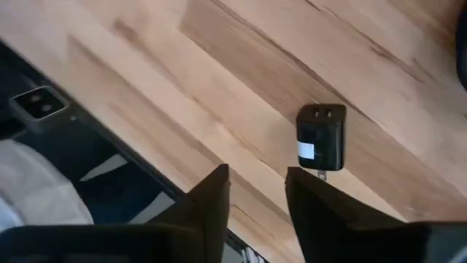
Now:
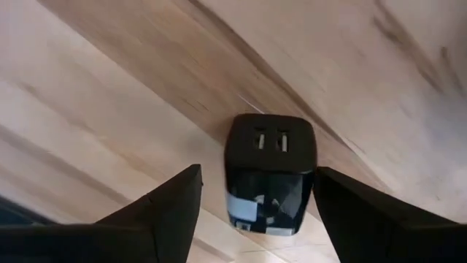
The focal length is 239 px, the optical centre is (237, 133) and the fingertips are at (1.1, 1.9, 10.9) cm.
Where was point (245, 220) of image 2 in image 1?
[307, 158]
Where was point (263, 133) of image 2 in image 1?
[318, 111]
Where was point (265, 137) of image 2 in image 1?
[318, 113]
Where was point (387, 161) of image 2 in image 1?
[403, 130]
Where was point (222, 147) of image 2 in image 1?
[294, 127]
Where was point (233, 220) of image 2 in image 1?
[300, 160]
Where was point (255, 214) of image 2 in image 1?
[313, 153]
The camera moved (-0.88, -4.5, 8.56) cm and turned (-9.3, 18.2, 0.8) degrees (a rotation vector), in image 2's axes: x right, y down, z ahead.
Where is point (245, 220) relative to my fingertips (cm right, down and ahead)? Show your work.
Match in image 1: (307, 158)
Lens distortion: small
Corrected for the turn = (307, 158) rotated by (9.3, -18.2, -0.8) degrees = (229, 118)
Shift in y = 118 - 220 = -102 px
Pixels from centre = 118 - 133 = -15 px
Depth = (focal length * move down - pixels from centre * move ahead) / shift = (239 * (-4.5) - (-15) * 8.56) / (-102) = (-1075.5 - (-128.4)) / (-102) = -947.1 / (-102) = 9.3 cm
Right of the camera = (x - centre x) * depth / focal length = (245 - 237) * 9.3 / 239 = 0.3 cm
Down from the camera = (y - centre y) * depth / focal length = (220 - 133) * 9.3 / 239 = 3.4 cm
From the fingertips = (right, down, depth) - fingertips = (0.3, 3.4, 9.3) - (1.1, 1.9, 10.9) = (-0.8, 1.5, -1.6) cm
Between the fingers? yes
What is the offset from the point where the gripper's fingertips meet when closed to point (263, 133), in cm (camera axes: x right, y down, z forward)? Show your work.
Match in image 1: (318, 111)
Lens distortion: small
Corrected for the turn = (318, 111) rotated by (9.3, -18.2, -0.8) degrees = (240, 72)
Shift in y = 72 - 133 = -61 px
Pixels from centre = 72 - 133 = -61 px
Depth = (focal length * move down - pixels from centre * move ahead) / shift = (239 * (-4.5) - (-61) * 8.56) / (-61) = (-1075.5 - (-522.16)) / (-61) = -553.34 / (-61) = 9.1 cm
Right of the camera = (x - centre x) * depth / focal length = (263 - 237) * 9.1 / 239 = 1.0 cm
Down from the camera = (y - centre y) * depth / focal length = (133 - 133) * 9.1 / 239 = 0.0 cm
From the fingertips = (right, down, depth) - fingertips = (1.0, 0.0, 9.1) - (1.1, 1.9, 10.9) = (-0.1, -1.9, -1.8) cm
Between the fingers? no
